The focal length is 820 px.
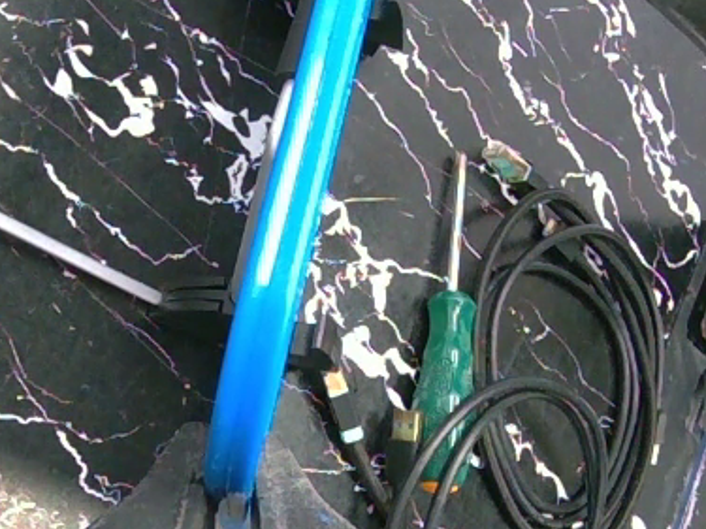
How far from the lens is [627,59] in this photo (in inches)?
20.75

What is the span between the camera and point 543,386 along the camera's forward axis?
1.229ft

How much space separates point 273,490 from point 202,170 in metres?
0.22

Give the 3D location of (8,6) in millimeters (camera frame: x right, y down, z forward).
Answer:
(-115, -86, 267)

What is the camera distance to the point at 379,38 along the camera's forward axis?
0.37 m

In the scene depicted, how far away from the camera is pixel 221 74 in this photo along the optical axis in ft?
1.06

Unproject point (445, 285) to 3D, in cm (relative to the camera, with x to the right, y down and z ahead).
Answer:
(4.1, 1.1, 38.8)

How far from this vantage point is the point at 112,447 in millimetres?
265

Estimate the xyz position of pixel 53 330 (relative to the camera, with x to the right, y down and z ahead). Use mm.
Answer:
(-99, 22, 258)

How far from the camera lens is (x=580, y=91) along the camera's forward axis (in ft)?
1.60

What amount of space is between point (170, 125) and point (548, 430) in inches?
9.68

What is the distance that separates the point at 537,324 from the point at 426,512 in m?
0.14

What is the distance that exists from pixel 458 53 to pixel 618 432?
8.59 inches

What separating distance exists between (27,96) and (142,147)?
44 mm

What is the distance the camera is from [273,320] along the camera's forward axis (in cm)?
9.6

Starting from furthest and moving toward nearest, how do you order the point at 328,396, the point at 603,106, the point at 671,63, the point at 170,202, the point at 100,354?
the point at 671,63 > the point at 603,106 > the point at 328,396 > the point at 170,202 > the point at 100,354

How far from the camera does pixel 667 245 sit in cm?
52.7

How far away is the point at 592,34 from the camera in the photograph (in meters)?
0.51

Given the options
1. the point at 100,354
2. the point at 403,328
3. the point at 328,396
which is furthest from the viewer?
the point at 403,328

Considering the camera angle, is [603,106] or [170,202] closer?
[170,202]

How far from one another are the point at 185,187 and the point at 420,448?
0.14 metres

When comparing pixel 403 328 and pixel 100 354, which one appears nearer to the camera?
pixel 100 354

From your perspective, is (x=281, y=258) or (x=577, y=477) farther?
(x=577, y=477)
